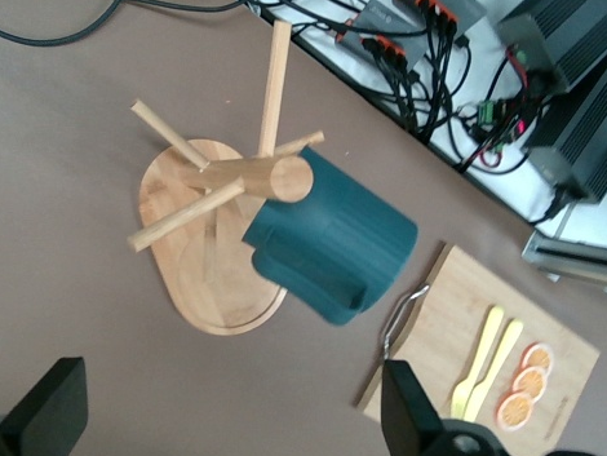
Should I advise someone starting from the cup @ (332, 249) to search to the right in the image for the tree @ (235, 178)?
no
Passing an item from the spot of the cup @ (332, 249) to the spot of the tree @ (235, 178), which image direction does it move: left or right?
left
